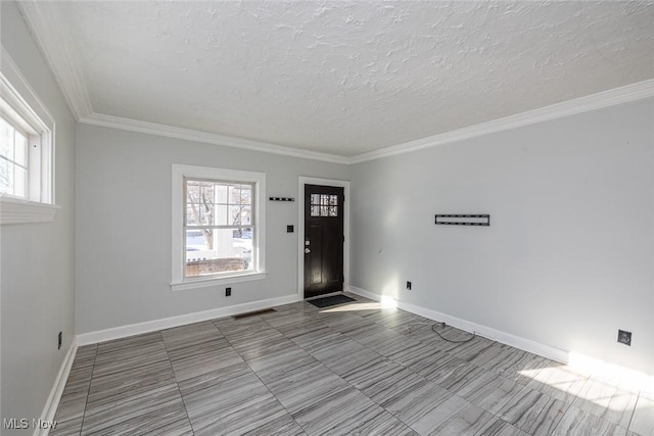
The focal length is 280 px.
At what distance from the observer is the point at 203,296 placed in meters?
3.81

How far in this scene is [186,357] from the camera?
2.86 m

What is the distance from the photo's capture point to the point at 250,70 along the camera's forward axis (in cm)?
214

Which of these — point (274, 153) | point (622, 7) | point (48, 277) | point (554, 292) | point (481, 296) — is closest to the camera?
point (622, 7)

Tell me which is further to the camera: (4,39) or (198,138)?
(198,138)

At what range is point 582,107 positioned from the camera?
2625 millimetres

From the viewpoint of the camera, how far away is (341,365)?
108 inches

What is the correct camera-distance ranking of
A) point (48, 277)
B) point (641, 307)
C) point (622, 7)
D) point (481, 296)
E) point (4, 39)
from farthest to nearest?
point (481, 296) → point (641, 307) → point (48, 277) → point (622, 7) → point (4, 39)

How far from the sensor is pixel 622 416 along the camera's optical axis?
2057 millimetres

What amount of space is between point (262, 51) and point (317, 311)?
11.2 ft

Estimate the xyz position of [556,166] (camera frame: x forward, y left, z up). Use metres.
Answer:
(2.81, -2.28, 0.51)

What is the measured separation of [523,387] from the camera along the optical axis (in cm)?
240

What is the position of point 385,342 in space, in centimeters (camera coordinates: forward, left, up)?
(322, -67, -142)

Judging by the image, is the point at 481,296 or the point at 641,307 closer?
the point at 641,307

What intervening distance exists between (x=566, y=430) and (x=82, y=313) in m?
4.47

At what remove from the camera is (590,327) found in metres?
2.64

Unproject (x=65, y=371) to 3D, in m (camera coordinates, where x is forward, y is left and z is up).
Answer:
(2.48, 2.29, -1.34)

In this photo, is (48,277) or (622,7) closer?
(622,7)

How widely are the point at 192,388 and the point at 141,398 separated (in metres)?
0.36

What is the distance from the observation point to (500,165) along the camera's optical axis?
10.6 feet

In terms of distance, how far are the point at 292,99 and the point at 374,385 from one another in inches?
105

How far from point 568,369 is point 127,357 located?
169 inches

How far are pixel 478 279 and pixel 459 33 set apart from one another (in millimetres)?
2744
